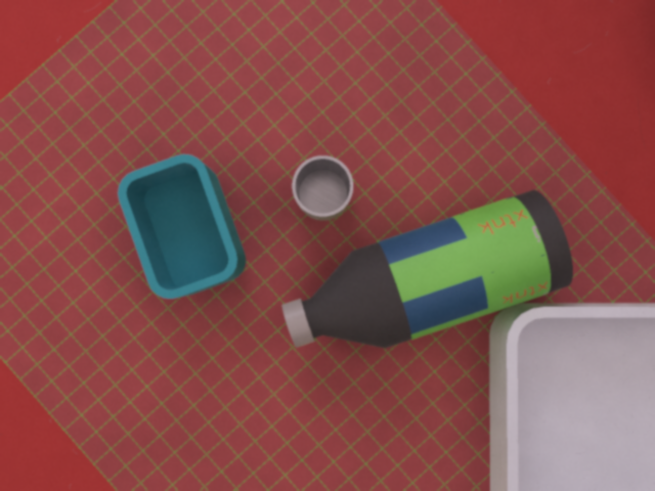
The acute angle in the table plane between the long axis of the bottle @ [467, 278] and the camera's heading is 72 deg.
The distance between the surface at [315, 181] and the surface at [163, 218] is 0.111m.
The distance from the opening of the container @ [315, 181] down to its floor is 0.048m.
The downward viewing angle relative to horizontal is 88 deg.
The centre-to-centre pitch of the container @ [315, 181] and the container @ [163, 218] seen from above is 0.097m.
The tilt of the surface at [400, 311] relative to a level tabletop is 20 deg.
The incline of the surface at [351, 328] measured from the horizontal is 44 deg.
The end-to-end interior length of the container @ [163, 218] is 0.076m.
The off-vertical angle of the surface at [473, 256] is 79 deg.
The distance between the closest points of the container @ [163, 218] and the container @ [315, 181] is 0.048m.
